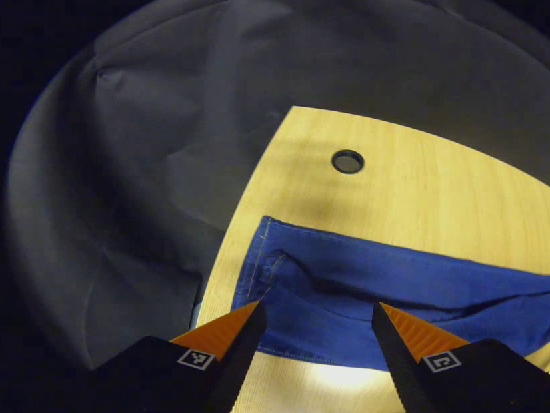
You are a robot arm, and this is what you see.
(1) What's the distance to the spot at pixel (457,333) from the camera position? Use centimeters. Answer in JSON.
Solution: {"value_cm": 16.6}
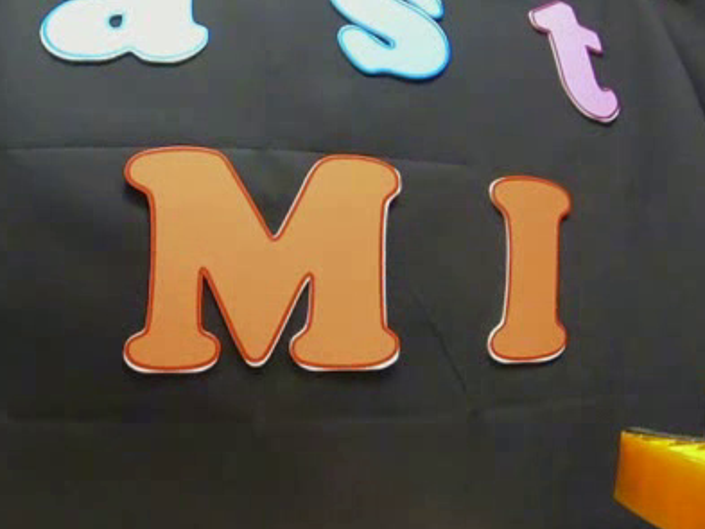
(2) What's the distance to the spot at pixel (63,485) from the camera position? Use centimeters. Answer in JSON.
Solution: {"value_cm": 67.5}
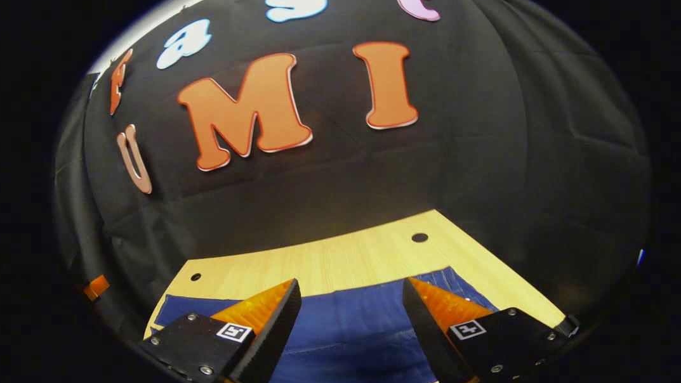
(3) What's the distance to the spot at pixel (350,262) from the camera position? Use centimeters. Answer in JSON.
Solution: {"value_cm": 56.7}
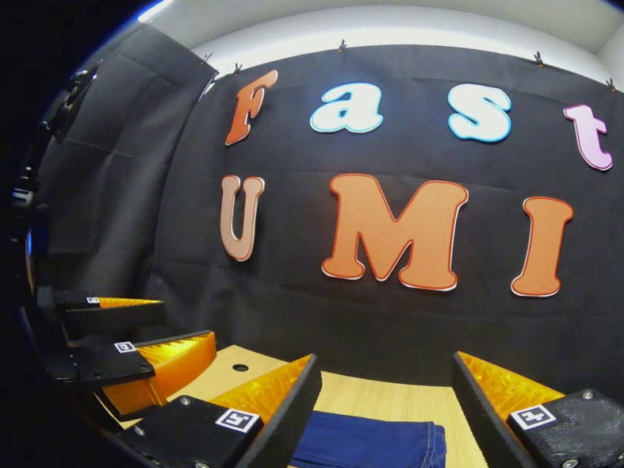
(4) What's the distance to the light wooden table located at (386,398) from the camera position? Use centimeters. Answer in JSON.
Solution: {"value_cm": 54.9}
